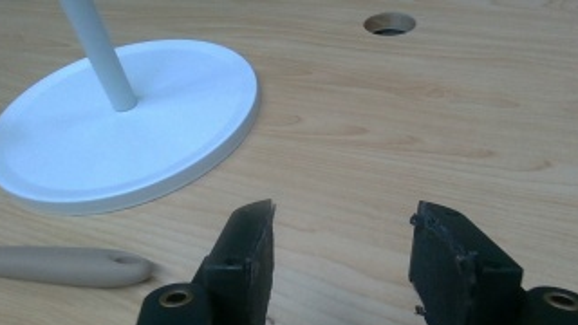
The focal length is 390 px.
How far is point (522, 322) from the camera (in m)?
0.070
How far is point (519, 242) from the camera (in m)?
0.208
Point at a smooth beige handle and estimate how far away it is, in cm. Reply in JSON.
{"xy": [56, 266], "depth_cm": 20.5}
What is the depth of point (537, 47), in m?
0.328
